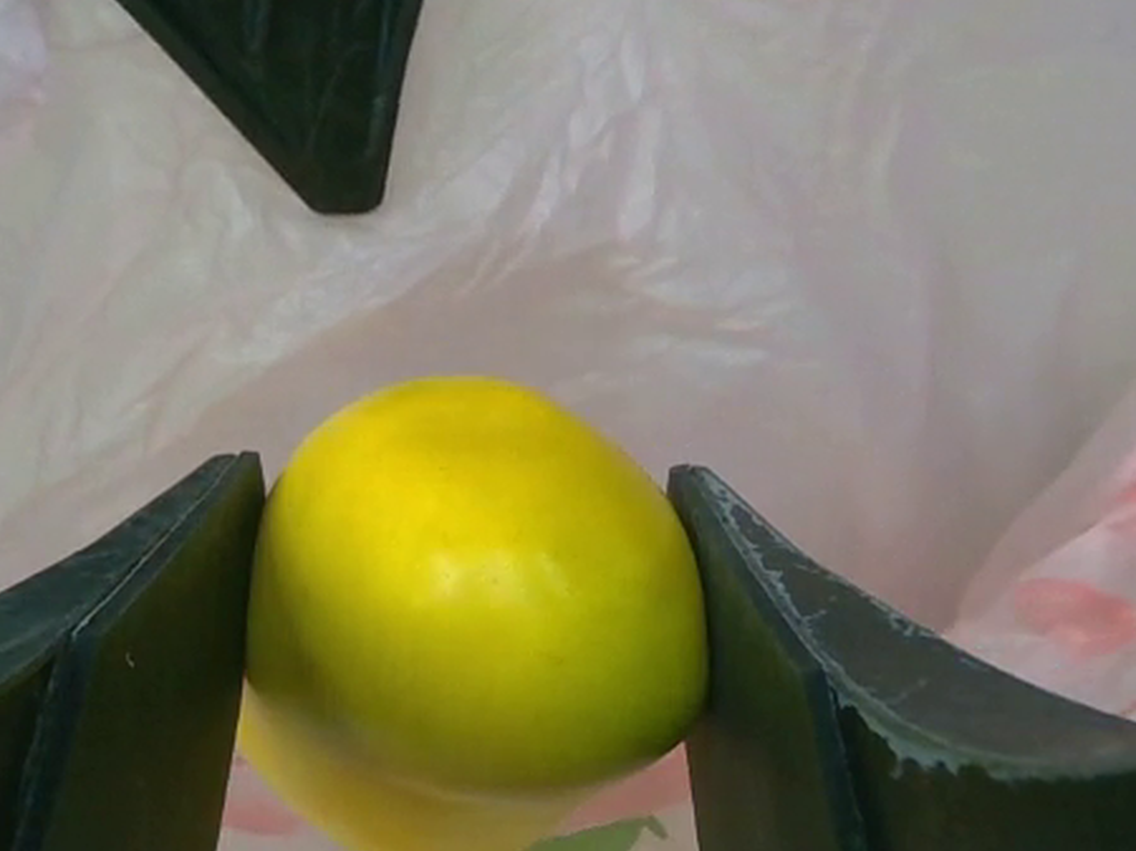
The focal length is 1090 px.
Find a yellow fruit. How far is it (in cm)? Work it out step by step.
Location: (475, 594)
Edges: (250, 605), (705, 645)
Span in the image = sqrt((705 - 250)**2 + (645 - 605)**2) = 457 px
Real span ~ 5.0 cm
Distance from the camera = focal length * real span / span in the image = 1090 * 5.0 / 457 = 11.9 cm
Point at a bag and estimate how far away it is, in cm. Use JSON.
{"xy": [988, 160], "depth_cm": 22.0}
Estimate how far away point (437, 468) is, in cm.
11.7
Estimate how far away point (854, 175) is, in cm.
22.2
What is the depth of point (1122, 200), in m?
0.217
